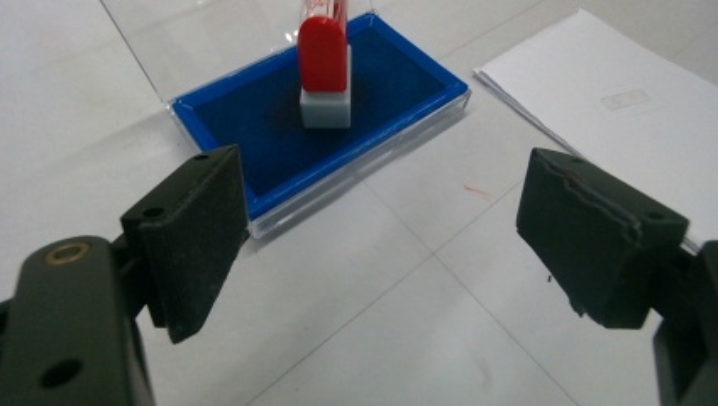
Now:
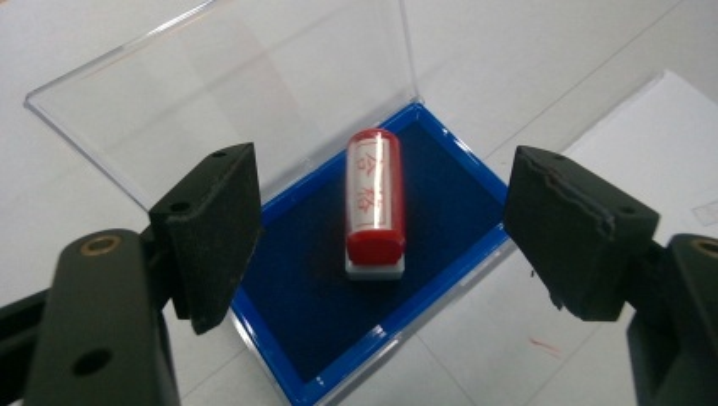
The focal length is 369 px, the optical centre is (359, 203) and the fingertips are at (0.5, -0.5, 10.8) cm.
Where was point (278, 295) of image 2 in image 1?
[239, 137]
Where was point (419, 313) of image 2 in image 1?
[363, 152]
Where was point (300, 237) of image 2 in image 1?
[263, 99]
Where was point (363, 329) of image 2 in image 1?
[312, 161]
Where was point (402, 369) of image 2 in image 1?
[350, 206]
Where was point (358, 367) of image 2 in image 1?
[305, 189]
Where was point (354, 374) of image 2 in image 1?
[301, 195]
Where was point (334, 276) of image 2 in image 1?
[291, 126]
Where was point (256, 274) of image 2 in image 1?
[222, 119]
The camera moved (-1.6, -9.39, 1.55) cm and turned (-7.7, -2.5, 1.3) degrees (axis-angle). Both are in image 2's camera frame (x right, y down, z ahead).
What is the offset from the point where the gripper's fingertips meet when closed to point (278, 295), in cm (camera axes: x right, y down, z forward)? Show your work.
Match in image 1: (239, 137)
Lens distortion: small
Without the rotation = (239, 137) rotated by (7.7, 2.5, -1.3) degrees = (251, 88)
Disparity in y = 88 - 295 = -207 px
Pixels from centre = 88 - 203 = -115 px
Depth = (focal length * move down - pixels from centre * move ahead) / disparity = (369 * (-9.39) - (-115) * 1.55) / (-207) = (-3464.91 - (-178.25)) / (-207) = -3286.66 / (-207) = 15.9 cm
Right of the camera = (x - centre x) * depth / focal length = (278 - 359) * 15.9 / 369 = -3.5 cm
Down from the camera = (y - centre y) * depth / focal length = (295 - 203) * 15.9 / 369 = 4.0 cm
From the fingertips = (right, down, depth) - fingertips = (-3.5, 4.0, 15.9) - (0.5, -0.5, 10.8) = (-4.0, 4.5, 5.1) cm
Would the fingertips close on that exact spot? no
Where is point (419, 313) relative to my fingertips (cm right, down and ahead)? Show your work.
Match in image 1: (363, 152)
Lens distortion: small
Without the rotation = (363, 152) rotated by (7.7, 2.5, -1.3) degrees = (378, 100)
Disparity in y = 100 - 313 = -213 px
Pixels from centre = 100 - 203 = -103 px
Depth = (focal length * move down - pixels from centre * move ahead) / disparity = (369 * (-9.39) - (-103) * 1.55) / (-213) = (-3464.91 - (-159.65)) / (-213) = -3305.26 / (-213) = 15.5 cm
Right of the camera = (x - centre x) * depth / focal length = (419 - 359) * 15.5 / 369 = 2.5 cm
Down from the camera = (y - centre y) * depth / focal length = (313 - 203) * 15.5 / 369 = 4.6 cm
From the fingertips = (right, down, depth) - fingertips = (2.5, 4.6, 15.5) - (0.5, -0.5, 10.8) = (2.0, 5.1, 4.7) cm
Would the fingertips close on that exact spot? no
